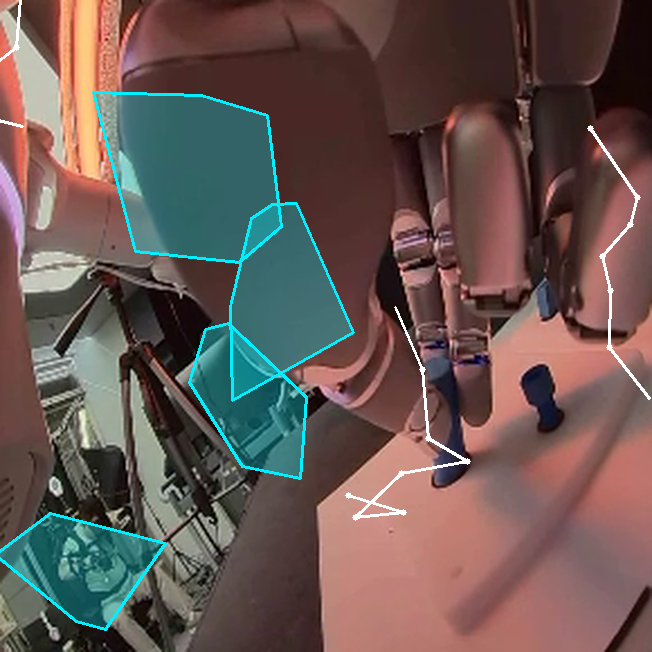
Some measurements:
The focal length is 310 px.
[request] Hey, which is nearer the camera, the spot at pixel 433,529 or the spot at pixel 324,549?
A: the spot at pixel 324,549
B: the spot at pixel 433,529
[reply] B
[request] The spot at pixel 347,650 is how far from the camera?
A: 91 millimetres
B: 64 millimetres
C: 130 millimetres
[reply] A
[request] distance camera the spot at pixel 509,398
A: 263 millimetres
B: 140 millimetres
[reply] B
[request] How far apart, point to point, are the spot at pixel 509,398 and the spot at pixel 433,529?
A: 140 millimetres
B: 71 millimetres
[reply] B
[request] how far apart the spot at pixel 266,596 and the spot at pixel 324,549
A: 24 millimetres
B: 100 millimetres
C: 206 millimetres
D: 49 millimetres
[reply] D
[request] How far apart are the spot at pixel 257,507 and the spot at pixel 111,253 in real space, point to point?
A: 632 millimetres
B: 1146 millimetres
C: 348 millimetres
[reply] C
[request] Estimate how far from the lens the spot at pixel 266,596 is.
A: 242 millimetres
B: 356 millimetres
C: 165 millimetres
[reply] C
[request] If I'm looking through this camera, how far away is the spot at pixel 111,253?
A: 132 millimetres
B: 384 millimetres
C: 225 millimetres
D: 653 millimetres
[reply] B
